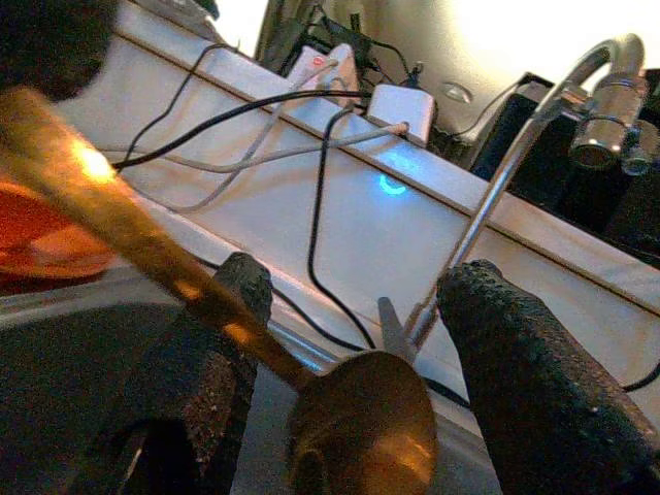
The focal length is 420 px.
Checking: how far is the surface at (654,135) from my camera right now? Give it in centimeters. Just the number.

22.0

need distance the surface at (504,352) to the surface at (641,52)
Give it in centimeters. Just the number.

26.6

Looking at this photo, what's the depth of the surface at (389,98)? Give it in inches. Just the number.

17.1

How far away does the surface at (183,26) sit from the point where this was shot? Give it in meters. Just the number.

0.466

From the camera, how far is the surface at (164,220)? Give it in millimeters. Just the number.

490

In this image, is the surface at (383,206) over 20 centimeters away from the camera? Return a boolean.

True

